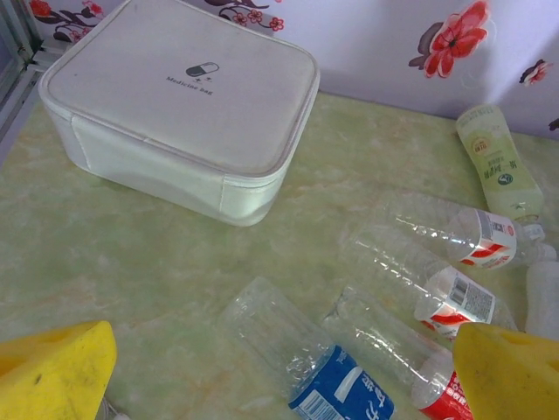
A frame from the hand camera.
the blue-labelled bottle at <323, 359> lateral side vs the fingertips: right
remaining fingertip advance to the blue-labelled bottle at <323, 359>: 128mm
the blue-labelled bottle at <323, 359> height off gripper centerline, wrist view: down 186mm
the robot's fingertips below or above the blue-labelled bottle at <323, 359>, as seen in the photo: above
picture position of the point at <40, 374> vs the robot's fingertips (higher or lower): lower
